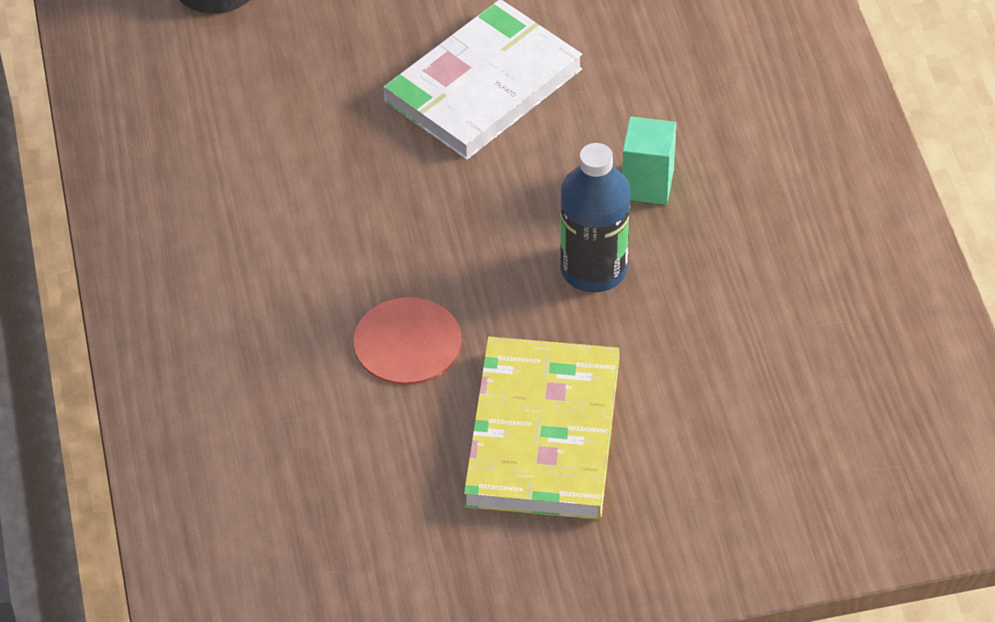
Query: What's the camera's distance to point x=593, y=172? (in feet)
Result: about 8.3 feet
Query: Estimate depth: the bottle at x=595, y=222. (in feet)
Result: about 8.4 feet
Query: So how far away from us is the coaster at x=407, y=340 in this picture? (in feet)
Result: about 8.6 feet
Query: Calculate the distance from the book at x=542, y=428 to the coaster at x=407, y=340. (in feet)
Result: about 0.6 feet
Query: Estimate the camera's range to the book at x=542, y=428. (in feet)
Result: about 8.3 feet
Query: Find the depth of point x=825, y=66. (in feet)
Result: about 9.3 feet
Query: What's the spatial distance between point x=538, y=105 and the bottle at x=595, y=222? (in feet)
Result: about 0.9 feet
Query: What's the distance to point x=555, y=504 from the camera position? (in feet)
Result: about 8.1 feet
